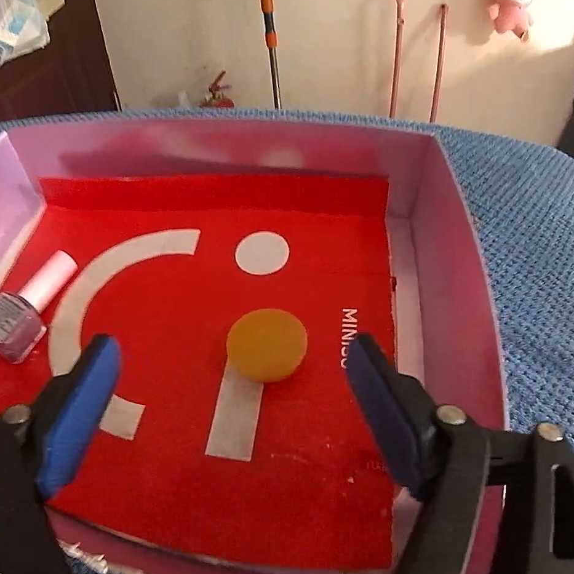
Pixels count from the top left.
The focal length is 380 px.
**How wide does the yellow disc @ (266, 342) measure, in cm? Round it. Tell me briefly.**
The estimated width of the yellow disc @ (266, 342) is 4 cm.

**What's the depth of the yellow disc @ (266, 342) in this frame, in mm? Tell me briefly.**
Seen from the camera, the yellow disc @ (266, 342) lies at a depth of 170 mm.

